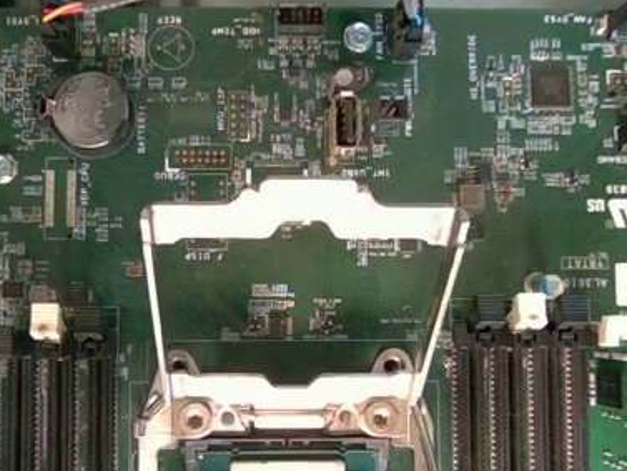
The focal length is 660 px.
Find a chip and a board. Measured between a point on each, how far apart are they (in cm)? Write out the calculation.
Chip: pixel (548, 77), depth ≈ 17.6 cm
Board: pixel (596, 155), depth ≈ 17.6 cm
Difference in the image plane ≈ 2.5 cm
Depth difference = 17.6 - 17.6 = 0.0 cm
Total distance = √(difference in the image plane² + depth difference²) = √(2.5² + 0.0²) = 2.5 cm
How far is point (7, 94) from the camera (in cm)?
17.4
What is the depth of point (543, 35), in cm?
17.7
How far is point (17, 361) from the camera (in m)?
0.17
